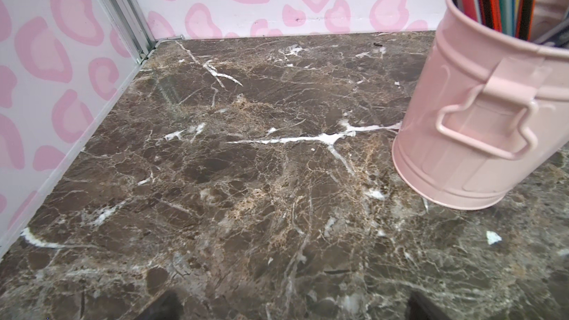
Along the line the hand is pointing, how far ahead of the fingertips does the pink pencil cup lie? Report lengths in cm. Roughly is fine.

5 cm

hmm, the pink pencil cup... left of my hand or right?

Right

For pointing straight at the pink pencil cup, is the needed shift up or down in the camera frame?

Up

